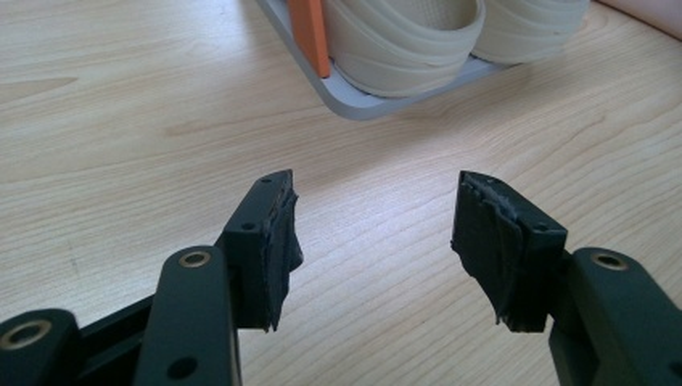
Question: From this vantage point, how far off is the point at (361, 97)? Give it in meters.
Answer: About 0.220 m

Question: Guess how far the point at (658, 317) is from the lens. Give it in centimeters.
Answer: About 5.5 cm

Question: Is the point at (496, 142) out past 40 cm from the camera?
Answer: No

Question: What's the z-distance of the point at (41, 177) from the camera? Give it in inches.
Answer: About 6.7 in

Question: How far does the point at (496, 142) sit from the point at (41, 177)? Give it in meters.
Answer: About 0.265 m

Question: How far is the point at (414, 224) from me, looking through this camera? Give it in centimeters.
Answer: About 19.8 cm

